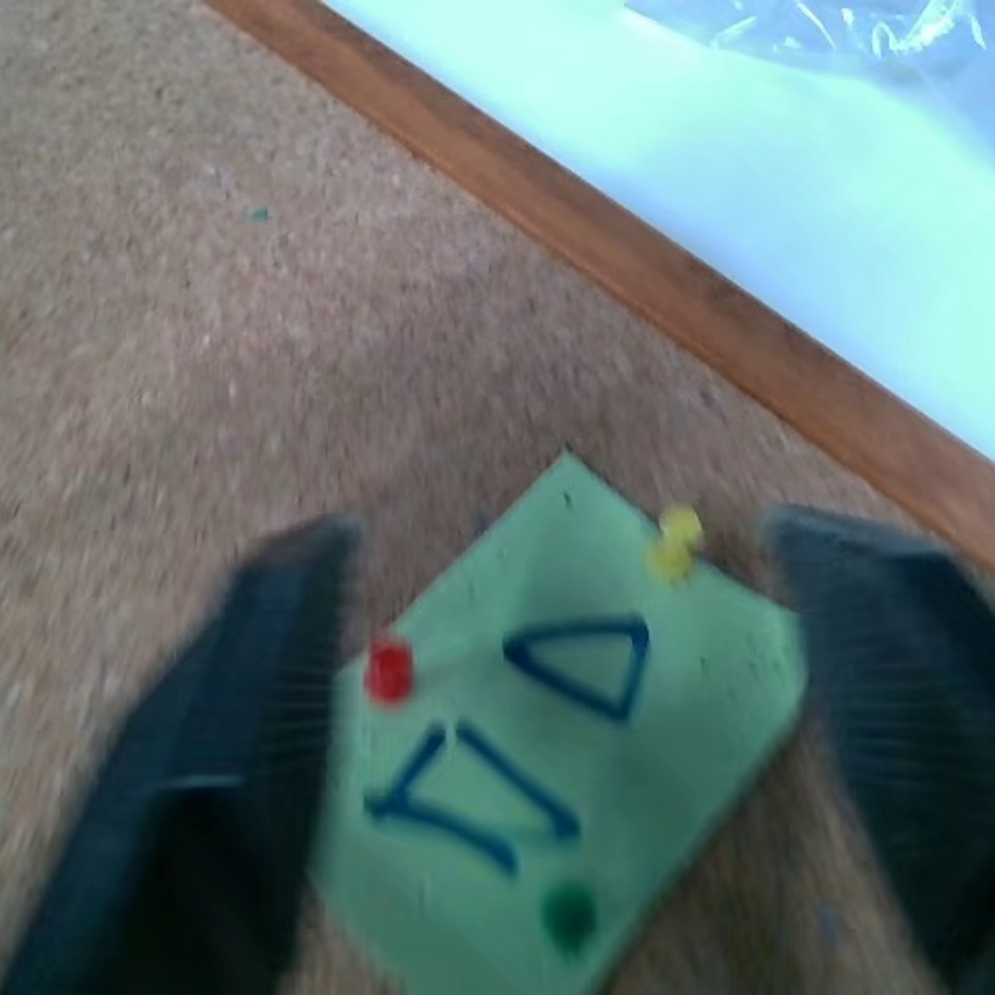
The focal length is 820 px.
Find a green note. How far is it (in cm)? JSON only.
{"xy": [593, 709], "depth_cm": 12.1}
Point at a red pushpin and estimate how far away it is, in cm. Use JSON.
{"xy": [390, 654], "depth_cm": 12.2}
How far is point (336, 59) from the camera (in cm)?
18.4
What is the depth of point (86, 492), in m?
0.134
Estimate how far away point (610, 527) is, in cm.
13.6
